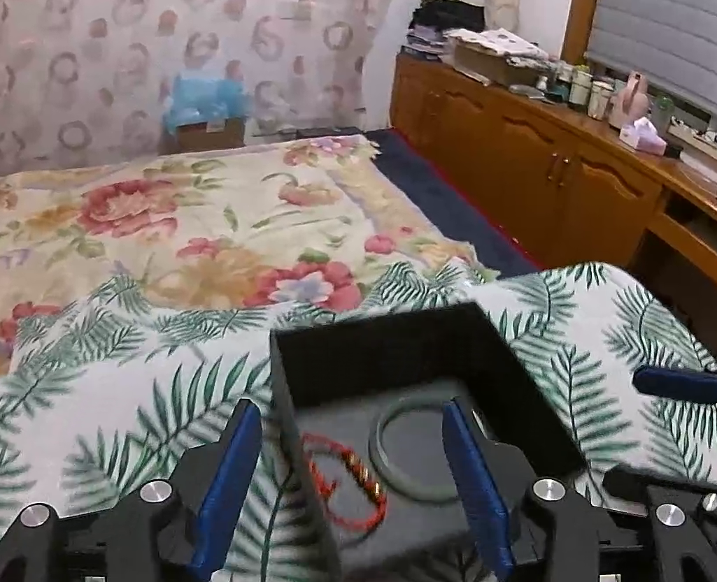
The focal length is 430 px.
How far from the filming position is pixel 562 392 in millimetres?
282

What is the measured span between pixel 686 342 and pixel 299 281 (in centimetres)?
62.5

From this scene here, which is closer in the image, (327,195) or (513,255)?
(513,255)

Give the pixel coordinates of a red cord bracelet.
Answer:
(346, 482)

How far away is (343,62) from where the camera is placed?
1.891 metres

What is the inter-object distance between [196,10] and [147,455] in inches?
75.63

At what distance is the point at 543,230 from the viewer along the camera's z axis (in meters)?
1.485

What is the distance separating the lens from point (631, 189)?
1.119 meters

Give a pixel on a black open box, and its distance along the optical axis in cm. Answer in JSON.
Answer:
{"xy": [395, 355], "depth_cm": 25.3}

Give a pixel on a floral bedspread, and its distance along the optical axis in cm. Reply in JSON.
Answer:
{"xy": [187, 230], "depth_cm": 89.1}

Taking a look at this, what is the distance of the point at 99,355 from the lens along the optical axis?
491 mm

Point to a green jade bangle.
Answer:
(414, 453)

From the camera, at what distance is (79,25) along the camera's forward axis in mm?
1248

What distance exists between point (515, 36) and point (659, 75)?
66.8 cm

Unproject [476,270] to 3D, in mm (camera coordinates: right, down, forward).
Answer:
(248, -45, 885)

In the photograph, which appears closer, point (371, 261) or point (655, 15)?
point (371, 261)

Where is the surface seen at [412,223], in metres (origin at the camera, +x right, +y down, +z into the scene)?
(0.129, -0.161, 1.019)

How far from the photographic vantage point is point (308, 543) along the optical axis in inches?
7.34

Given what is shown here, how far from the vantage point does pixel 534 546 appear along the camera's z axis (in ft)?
0.212

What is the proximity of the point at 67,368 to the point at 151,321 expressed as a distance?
1.282ft

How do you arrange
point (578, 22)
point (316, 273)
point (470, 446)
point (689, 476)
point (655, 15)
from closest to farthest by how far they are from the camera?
point (470, 446)
point (689, 476)
point (316, 273)
point (655, 15)
point (578, 22)
